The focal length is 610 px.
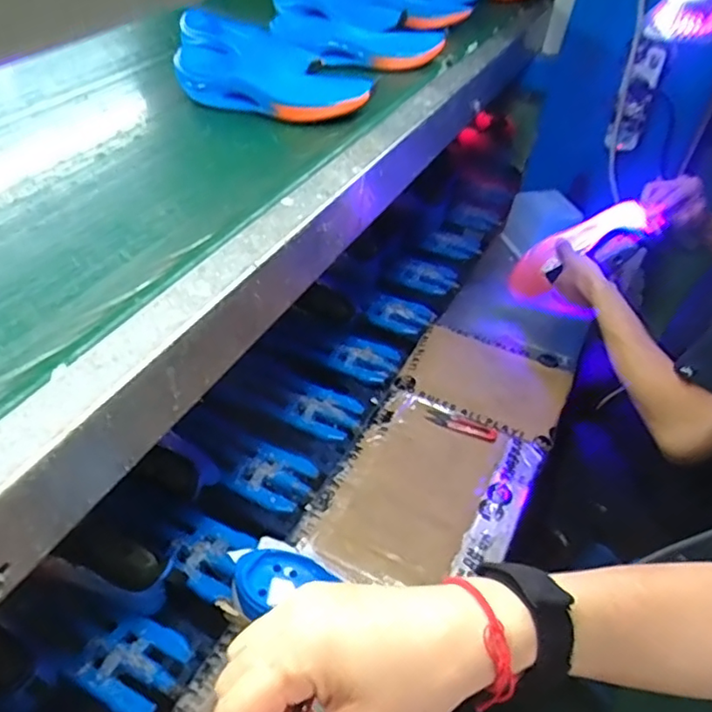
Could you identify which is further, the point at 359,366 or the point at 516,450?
the point at 359,366

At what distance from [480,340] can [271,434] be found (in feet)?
1.33

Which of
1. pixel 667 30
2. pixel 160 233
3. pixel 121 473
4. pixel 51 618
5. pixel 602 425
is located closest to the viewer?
pixel 121 473

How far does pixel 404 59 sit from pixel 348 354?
1.461 ft

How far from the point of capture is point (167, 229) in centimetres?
51.5

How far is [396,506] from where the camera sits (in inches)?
29.83

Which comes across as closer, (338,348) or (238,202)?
(238,202)

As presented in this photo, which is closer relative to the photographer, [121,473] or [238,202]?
[121,473]

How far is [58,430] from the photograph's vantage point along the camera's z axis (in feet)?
1.14

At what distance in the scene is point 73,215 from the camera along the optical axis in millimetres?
522

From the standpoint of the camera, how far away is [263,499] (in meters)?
0.81

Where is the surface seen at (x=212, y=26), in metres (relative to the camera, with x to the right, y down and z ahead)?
(-0.197, -0.450, 0.845)

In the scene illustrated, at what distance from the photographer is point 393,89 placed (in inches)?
31.91

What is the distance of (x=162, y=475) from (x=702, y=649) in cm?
63.1

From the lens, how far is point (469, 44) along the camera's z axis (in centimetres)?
96.6

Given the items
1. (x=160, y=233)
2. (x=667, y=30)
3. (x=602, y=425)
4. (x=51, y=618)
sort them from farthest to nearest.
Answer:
(x=602, y=425)
(x=667, y=30)
(x=51, y=618)
(x=160, y=233)

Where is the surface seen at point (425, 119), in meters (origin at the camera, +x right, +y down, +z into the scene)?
(0.082, -0.281, 0.734)

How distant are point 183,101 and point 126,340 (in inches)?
17.30

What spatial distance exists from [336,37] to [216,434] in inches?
22.77

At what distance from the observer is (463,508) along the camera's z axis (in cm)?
77.3

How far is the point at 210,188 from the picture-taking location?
57.2 cm

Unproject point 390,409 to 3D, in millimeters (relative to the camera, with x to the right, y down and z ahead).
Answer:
(50, 79, 888)

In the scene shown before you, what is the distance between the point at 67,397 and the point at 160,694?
0.41 m
